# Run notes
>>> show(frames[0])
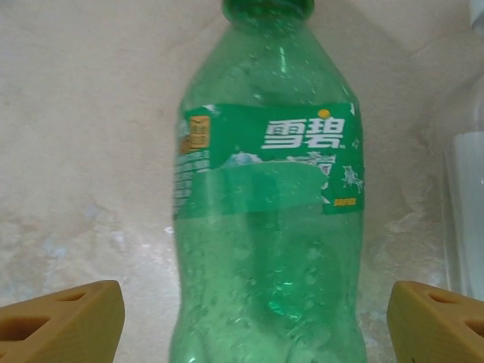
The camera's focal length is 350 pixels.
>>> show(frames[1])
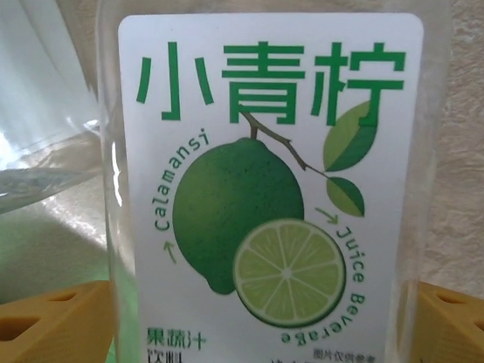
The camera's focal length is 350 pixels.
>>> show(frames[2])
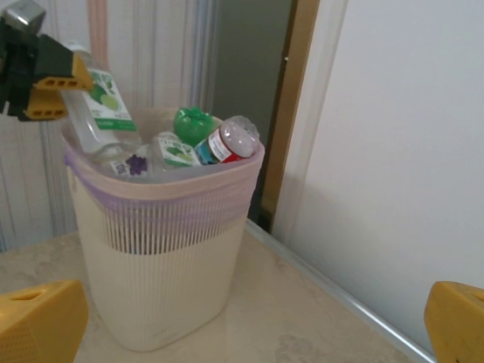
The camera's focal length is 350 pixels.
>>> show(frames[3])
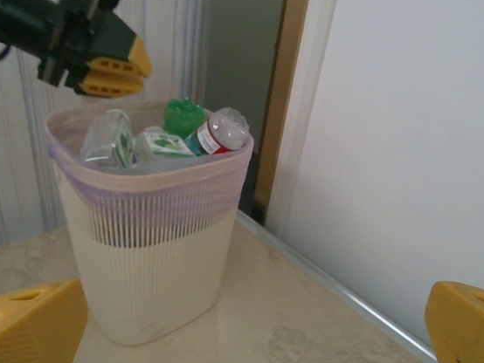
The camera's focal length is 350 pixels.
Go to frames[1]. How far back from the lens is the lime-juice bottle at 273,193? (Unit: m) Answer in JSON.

{"value_m": 0.065}

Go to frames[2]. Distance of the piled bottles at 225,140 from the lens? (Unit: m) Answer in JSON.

{"value_m": 0.480}

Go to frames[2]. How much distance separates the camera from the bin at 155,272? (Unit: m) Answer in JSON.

{"value_m": 0.463}

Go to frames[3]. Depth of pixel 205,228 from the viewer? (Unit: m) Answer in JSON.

{"value_m": 0.478}

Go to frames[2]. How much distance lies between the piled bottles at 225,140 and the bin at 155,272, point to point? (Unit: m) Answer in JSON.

{"value_m": 0.200}

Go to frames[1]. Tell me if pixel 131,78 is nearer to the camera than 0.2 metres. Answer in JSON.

{"value": true}

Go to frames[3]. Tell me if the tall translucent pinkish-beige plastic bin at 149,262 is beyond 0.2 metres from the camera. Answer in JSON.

{"value": true}

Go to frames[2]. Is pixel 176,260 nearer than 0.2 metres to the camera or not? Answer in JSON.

{"value": false}

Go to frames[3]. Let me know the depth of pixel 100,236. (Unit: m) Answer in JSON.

{"value_m": 0.428}

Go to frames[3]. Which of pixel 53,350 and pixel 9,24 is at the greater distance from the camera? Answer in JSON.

{"value": "pixel 9,24"}

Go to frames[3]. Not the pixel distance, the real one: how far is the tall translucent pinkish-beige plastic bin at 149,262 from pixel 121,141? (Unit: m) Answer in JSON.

{"value_m": 0.161}

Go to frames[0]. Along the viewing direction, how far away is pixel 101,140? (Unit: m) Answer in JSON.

{"value_m": 0.166}

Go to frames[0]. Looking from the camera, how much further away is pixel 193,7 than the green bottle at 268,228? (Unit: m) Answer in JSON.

{"value_m": 0.059}

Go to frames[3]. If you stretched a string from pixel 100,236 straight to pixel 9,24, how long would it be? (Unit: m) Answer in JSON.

{"value_m": 0.242}

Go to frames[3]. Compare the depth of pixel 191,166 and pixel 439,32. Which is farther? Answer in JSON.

{"value": "pixel 439,32"}

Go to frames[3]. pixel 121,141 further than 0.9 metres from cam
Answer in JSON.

{"value": false}

